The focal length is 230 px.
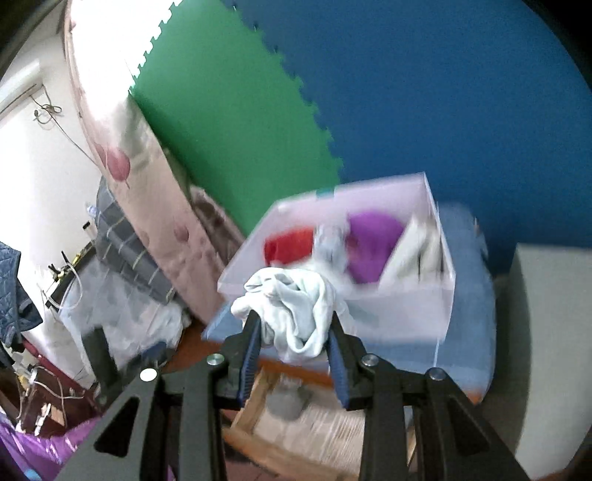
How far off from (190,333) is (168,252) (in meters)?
0.645

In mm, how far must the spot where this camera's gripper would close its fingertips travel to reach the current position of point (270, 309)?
19

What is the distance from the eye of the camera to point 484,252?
1.276 feet

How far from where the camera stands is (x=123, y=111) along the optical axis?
555 millimetres

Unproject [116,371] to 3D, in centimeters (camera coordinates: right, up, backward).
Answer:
(-25.3, -16.9, -22.0)

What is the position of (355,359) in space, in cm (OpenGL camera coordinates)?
(2.5, -4.2, -8.0)

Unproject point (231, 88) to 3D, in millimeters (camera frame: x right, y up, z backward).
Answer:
(-162, 444, -475)

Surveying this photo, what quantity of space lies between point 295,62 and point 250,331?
20.66 inches

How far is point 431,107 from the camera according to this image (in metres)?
0.314

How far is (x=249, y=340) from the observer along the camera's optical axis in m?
0.094

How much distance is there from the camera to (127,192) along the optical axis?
642 mm

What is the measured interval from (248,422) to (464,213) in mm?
663

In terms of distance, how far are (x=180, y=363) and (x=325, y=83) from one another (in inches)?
53.32

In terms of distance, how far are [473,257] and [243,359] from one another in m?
0.376

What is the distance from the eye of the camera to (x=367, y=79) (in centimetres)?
33.6

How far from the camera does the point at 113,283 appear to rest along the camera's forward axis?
92.6cm

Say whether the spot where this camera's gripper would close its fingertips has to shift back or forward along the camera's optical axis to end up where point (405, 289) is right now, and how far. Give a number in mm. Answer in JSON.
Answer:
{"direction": "forward", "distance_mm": 66}

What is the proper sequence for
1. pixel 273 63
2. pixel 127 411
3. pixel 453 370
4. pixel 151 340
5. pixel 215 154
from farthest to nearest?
pixel 151 340 → pixel 215 154 → pixel 273 63 → pixel 453 370 → pixel 127 411

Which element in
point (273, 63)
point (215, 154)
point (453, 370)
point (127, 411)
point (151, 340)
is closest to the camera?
point (127, 411)

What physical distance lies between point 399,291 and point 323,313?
12.3 cm

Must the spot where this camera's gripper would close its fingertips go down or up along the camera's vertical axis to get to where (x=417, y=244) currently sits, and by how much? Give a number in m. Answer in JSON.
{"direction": "up", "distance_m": 0.048}

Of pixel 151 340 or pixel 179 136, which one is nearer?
pixel 179 136

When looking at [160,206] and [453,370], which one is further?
[160,206]

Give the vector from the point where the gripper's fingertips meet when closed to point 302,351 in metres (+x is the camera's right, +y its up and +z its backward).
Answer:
(0.004, -0.011, 0.025)

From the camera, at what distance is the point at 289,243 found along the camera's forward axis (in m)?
0.382

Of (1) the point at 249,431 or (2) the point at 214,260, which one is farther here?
(2) the point at 214,260

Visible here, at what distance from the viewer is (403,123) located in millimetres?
373
